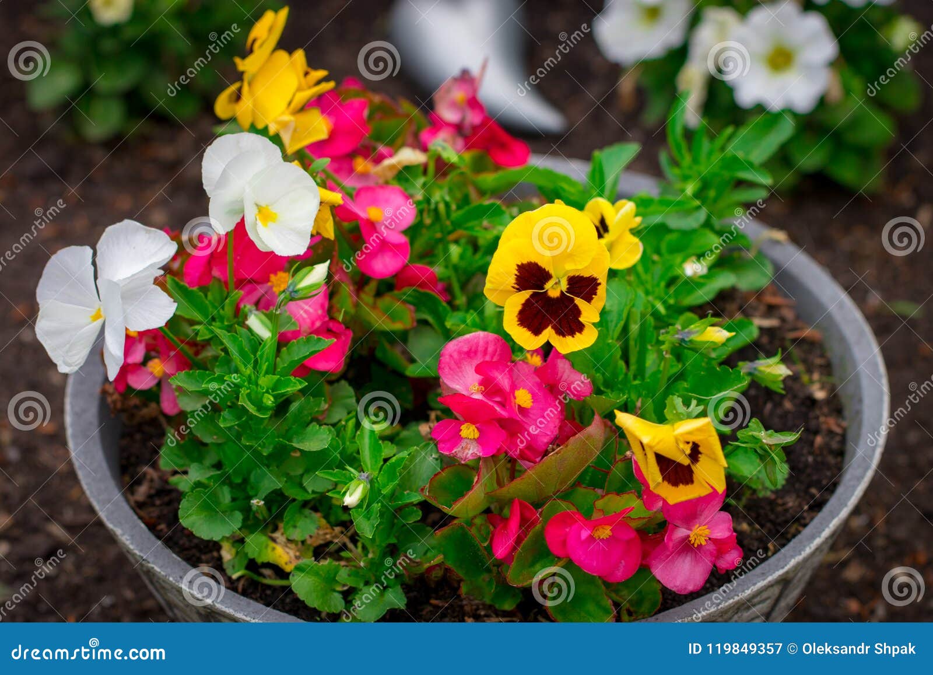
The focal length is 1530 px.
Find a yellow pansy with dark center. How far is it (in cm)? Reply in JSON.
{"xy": [550, 278], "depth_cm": 64.3}
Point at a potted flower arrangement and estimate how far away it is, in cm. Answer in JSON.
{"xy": [441, 360], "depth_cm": 65.5}
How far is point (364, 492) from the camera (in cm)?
64.3
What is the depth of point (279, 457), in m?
0.69
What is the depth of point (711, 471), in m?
0.61
